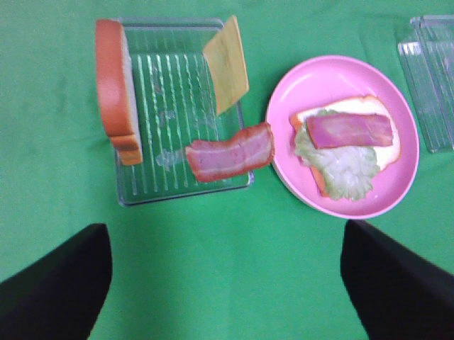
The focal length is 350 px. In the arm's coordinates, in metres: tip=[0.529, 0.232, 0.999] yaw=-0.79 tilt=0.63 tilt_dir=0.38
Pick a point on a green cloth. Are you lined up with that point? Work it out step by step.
Green cloth: pixel (238, 265)
Going straight down, the gripper lands at: (151, 235)
Error right in the image ~ 0.096 m
Error up in the image ~ -0.031 m
Image right, in the arm's axes = (cos(yaw), sin(yaw)) = (cos(-0.79), sin(-0.79)) = (0.704, -0.710)
Image up, in the arm's axes = (-sin(yaw), cos(yaw)) = (0.710, 0.704)
Move = error right * image right + error up * image up = 0.096 * (0.704, -0.710) + (-0.031) * (0.710, 0.704) = (0.046, -0.090) m
Target = tip + move = (0.529, 0.232) + (0.046, -0.090) = (0.575, 0.142) m
Length of the move = sqrt(0.046**2 + (-0.090)**2) = 0.101 m
Lined up (within 0.02 m)? 0.101 >= 0.02, so no
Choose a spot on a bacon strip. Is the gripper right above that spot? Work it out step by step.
Bacon strip: pixel (215, 161)
Going straight down, the gripper lands at: (151, 235)
Error right in the image ~ 0.063 m
Error up in the image ~ 0.080 m
Image right, in the arm's axes = (cos(yaw), sin(yaw)) = (cos(-0.79), sin(-0.79)) = (0.704, -0.710)
Image up, in the arm's axes = (-sin(yaw), cos(yaw)) = (0.710, 0.704)
Move = error right * image right + error up * image up = 0.063 * (0.704, -0.710) + 0.080 * (0.710, 0.704) = (0.101, 0.012) m
Target = tip + move = (0.529, 0.232) + (0.101, 0.012) = (0.630, 0.244) m
Length of the move = sqrt(0.101**2 + 0.012**2) = 0.102 m
Lined up (within 0.02 m)? 0.102 >= 0.02, so no
